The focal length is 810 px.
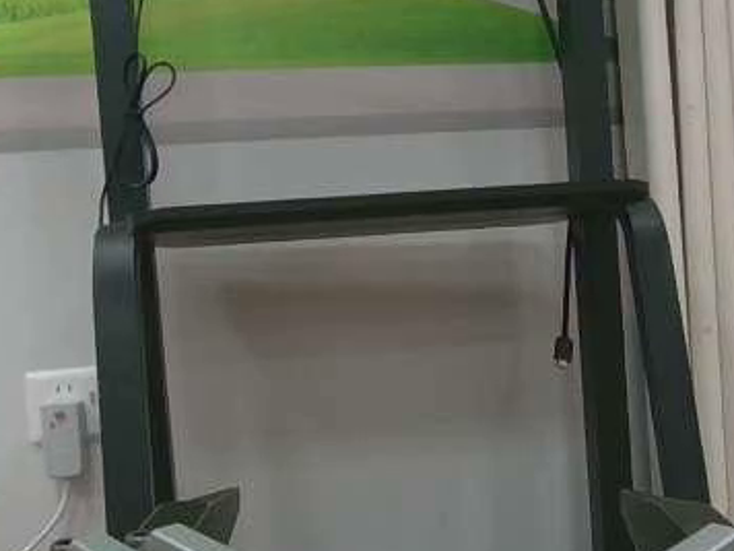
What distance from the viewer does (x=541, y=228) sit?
3.483ft

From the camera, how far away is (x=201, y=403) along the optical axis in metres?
0.986

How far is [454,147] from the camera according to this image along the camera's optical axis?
3.423ft

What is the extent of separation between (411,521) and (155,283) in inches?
17.51

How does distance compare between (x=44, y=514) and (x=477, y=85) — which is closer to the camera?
(x=44, y=514)

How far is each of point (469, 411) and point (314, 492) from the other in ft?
0.735

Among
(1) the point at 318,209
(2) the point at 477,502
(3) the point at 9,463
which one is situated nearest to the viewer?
(1) the point at 318,209

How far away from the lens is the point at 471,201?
2.410 feet

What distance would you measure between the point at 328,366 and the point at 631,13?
572mm

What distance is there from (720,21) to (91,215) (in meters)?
0.776

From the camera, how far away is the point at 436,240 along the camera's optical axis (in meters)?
1.038

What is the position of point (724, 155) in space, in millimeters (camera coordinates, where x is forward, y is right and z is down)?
(949, 424, -141)

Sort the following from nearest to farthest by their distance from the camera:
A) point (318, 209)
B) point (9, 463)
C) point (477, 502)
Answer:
point (318, 209) < point (9, 463) < point (477, 502)

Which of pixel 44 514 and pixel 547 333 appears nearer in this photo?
pixel 44 514

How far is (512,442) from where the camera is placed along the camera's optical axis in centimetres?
105.4

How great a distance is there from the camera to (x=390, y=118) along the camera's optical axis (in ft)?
3.372

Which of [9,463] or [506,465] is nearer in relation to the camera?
[9,463]

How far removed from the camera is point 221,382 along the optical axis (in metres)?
0.990

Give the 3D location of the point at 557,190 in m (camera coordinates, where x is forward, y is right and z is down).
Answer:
(0.740, 0.175, -0.077)

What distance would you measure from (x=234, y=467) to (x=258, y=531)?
87 millimetres

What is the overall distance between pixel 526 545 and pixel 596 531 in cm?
14.1

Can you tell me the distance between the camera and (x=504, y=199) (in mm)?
737

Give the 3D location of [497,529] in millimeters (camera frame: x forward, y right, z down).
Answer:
(1049, 174, 337)
